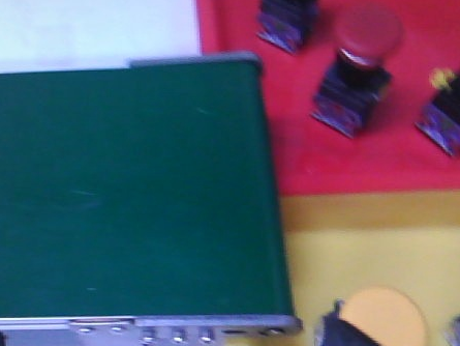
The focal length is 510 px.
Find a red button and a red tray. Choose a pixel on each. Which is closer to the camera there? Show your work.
Red button: at (368, 30), depth ≈ 29.8 cm
Red tray: at (392, 157), depth ≈ 34.9 cm
Comparison: 29.8 < 34.9
Closer: red button
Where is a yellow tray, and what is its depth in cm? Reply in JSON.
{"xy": [424, 243], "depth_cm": 32.5}
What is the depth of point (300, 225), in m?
0.329
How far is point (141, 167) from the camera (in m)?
0.280
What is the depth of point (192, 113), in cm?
29.2
